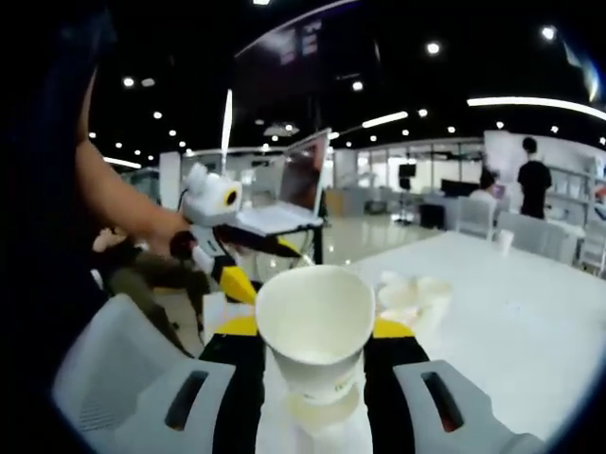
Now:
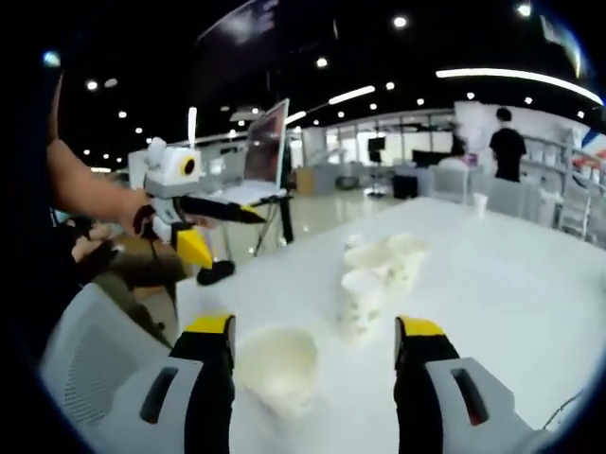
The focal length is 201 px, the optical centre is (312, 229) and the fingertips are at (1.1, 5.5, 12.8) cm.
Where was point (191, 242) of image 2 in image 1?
[238, 280]
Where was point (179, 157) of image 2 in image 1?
[222, 189]
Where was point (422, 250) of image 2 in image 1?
[449, 293]
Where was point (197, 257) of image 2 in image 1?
[242, 294]
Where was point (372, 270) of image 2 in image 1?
[402, 310]
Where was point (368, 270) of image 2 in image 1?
[399, 311]
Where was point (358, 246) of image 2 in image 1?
[389, 285]
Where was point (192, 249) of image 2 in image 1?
[238, 287]
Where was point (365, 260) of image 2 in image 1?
[396, 301]
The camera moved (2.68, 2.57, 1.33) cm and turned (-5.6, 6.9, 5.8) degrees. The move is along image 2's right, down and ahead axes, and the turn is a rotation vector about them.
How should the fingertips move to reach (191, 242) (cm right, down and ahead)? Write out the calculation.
Match in image 1: (238, 280)
Lens distortion: too large to triangulate
Depth by eye ≈ 19.2 cm
Right of the camera ≈ -13.3 cm
Down from the camera ≈ 1.4 cm
Offset = (right, down, depth) − fingertips = (-13.3, 1.4, 19.2) − (1.1, 5.5, 12.8) = (-14.4, -4.1, 6.4) cm
Is that point where the fingertips would close? no
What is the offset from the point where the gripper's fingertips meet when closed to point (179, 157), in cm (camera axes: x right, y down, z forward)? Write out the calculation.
Match in image 1: (222, 189)
Lens distortion: too large to triangulate
Depth by eye ≈ 21.3 cm
Right of the camera ≈ -17.9 cm
Down from the camera ≈ -9.7 cm
Offset = (right, down, depth) − fingertips = (-17.9, -9.7, 21.3) − (1.1, 5.5, 12.8) = (-19.0, -15.2, 8.5) cm
Is that point where the fingertips would close? no
